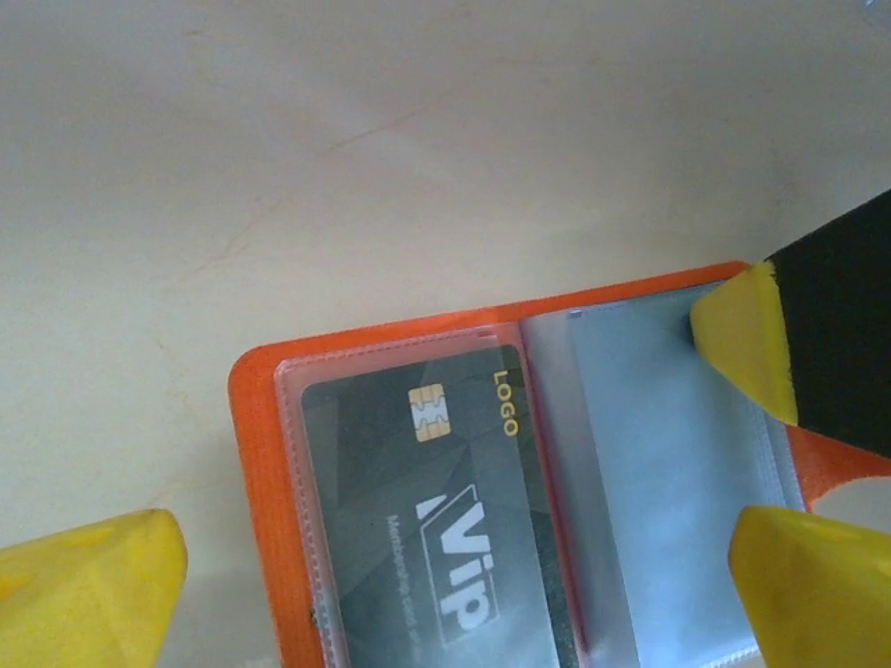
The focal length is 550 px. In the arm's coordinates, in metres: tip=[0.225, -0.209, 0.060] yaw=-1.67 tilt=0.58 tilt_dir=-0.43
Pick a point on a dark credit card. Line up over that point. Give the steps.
Dark credit card: at (443, 549)
Spot straight below the gripper: (435, 511)
Error right in the picture ≈ 0.001 m
Error up in the picture ≈ -0.008 m
Picture right, in the arm's axes = (cos(yaw), sin(yaw)) = (cos(-1.67), sin(-1.67)) = (-0.099, -0.995)
Picture up, in the arm's axes = (-sin(yaw), cos(yaw)) = (0.995, -0.099)
Move = error right · picture right + error up · picture up = 0.001 · (-0.099, -0.995) + (-0.008) · (0.995, -0.099) = (-0.008, 0.000) m
Target = tip + move = (0.225, -0.209) + (-0.008, 0.000) = (0.217, -0.209) m
Distance to move = √((-0.008)² + 0.000²) = 0.008 m
Lined up before moving (within 0.02 m)? 0.008 < 0.02, so yes
